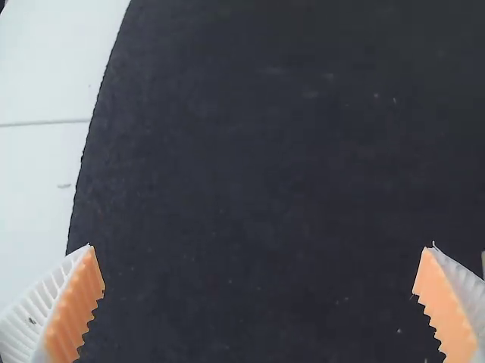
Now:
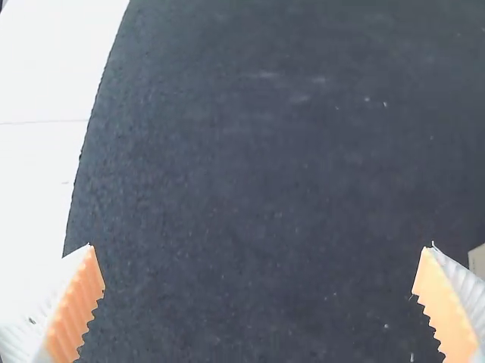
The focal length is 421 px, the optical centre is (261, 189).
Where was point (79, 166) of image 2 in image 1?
[81, 168]
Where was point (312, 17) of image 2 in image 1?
[318, 12]
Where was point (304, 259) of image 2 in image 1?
[314, 261]
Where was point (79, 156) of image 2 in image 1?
[81, 158]
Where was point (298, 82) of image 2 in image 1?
[306, 78]
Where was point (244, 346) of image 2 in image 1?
[252, 352]
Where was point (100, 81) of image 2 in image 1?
[102, 79]
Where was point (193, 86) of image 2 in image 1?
[197, 84]
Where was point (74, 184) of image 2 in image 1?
[76, 186]
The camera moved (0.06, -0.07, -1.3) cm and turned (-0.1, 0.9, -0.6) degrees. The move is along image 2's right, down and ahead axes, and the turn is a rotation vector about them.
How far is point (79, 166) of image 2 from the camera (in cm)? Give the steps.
Same point in image 1: (81, 168)
Lens distortion: too large to triangulate
Estimated depth: about 38.0 cm
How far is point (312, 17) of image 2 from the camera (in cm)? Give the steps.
Same point in image 1: (318, 12)
Lens distortion: too large to triangulate
Estimated depth: about 45.9 cm
